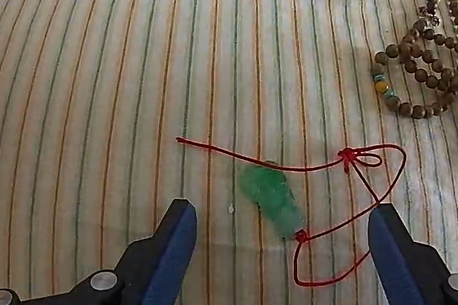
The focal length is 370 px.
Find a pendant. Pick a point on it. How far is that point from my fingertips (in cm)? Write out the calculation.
Where the fingertips would meet: pixel (278, 212), depth ≈ 13.1 cm
Pendant: pixel (269, 196), depth ≈ 13.5 cm
Forward = object depth − fingertip depth = 13.5 − 13.1 = 0.4 cm
Right of the fingertips ≈ -0.3 cm
Down from the fingertips ≈ -0.5 cm
Straight-line distance = √(forward² + right² + down²) = √(0.4² + (-0.3)² + (-0.5)²) = 0.7 cm
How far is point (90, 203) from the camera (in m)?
0.117
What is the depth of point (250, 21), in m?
0.164
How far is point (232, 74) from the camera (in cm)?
15.1
